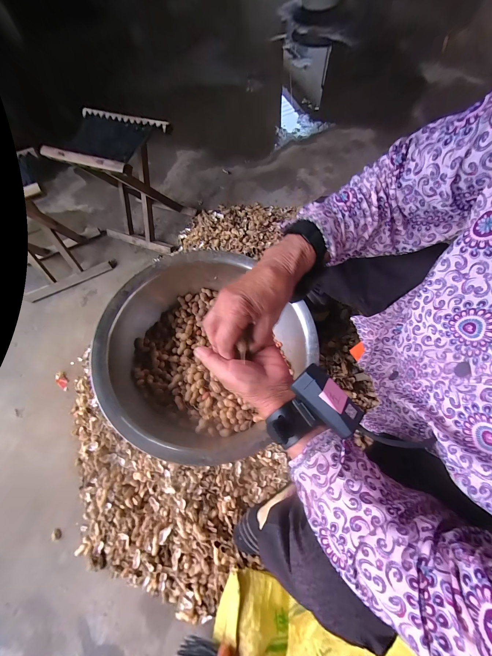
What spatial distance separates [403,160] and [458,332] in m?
0.190

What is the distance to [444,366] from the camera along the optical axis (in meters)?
0.233

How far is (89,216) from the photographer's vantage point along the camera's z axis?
3.322 ft

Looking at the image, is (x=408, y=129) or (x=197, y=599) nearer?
(x=197, y=599)

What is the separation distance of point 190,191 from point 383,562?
3.904ft

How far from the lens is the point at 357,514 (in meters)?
0.189

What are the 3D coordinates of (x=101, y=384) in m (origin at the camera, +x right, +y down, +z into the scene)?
(-0.269, 0.106, 0.433)

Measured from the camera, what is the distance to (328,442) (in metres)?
0.223

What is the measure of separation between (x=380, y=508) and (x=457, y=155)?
0.307 meters

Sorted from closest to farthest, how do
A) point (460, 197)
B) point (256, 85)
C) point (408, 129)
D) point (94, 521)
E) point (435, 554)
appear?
1. point (435, 554)
2. point (460, 197)
3. point (94, 521)
4. point (408, 129)
5. point (256, 85)

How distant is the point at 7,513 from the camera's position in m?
0.597

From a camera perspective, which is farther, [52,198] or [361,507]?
[52,198]

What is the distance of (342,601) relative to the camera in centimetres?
19.6

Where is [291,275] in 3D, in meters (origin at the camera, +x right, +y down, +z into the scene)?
(0.050, -0.058, 0.259)

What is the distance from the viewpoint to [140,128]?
0.698 metres

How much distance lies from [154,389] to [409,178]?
55.8 cm

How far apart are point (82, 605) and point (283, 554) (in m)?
0.607

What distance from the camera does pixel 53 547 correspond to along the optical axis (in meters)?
0.573

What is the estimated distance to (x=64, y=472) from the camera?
2.033ft

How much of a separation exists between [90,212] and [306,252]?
3.797 ft

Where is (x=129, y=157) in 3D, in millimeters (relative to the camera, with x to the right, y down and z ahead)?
(-380, -556, 758)

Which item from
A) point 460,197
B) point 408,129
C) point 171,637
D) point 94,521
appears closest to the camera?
point 460,197

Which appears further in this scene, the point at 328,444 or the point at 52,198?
the point at 52,198
